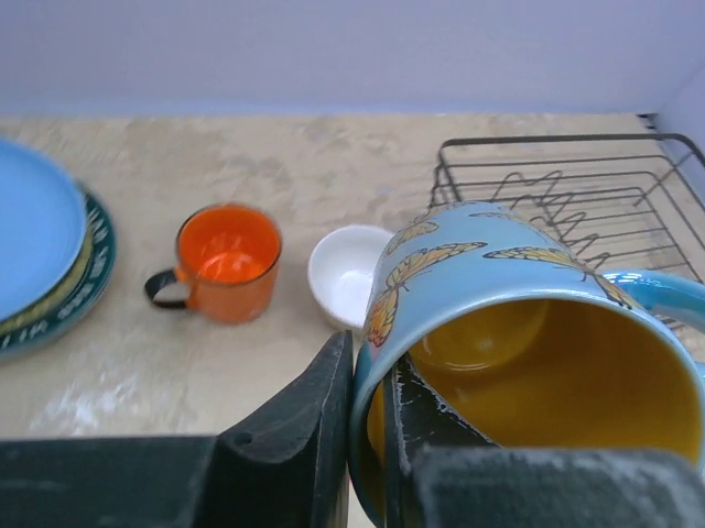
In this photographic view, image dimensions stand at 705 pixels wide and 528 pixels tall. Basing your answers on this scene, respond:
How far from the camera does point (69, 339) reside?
0.44m

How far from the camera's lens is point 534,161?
71.0 centimetres

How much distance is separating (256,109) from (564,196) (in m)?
0.46

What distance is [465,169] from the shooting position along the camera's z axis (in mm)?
667

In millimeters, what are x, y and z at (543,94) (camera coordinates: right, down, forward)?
(307, -274, 738)

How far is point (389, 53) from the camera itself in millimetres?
614

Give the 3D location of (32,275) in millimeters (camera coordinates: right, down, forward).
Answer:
(-274, 10, 431)

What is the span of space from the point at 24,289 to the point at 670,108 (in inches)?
39.97

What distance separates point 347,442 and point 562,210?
665 mm

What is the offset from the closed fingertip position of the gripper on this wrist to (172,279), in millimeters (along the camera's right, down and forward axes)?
(-156, -12, 265)

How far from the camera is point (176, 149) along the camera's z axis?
1.906 feet

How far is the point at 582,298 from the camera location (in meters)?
0.10

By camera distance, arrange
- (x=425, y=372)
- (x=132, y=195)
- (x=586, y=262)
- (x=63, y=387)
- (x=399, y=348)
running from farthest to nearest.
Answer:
1. (x=586, y=262)
2. (x=132, y=195)
3. (x=63, y=387)
4. (x=425, y=372)
5. (x=399, y=348)

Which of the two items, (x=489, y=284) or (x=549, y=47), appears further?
(x=549, y=47)

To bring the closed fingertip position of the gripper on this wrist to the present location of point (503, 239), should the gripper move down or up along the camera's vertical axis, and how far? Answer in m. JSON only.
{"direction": "up", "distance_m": 0.032}

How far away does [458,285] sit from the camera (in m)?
0.11

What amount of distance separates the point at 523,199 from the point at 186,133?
453 mm

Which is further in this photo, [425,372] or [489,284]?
[425,372]

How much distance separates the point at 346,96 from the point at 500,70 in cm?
23.1

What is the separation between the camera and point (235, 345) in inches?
18.47

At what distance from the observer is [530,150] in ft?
2.37

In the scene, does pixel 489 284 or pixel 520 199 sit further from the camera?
pixel 520 199

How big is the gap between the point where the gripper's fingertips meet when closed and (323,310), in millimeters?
357

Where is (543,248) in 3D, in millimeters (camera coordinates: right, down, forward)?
(52, -4, 126)

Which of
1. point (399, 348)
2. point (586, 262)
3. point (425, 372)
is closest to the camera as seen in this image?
point (399, 348)

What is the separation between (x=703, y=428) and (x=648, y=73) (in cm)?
84.1

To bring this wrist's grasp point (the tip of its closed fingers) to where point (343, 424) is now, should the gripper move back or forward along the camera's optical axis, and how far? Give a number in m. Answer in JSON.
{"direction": "back", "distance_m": 0.067}
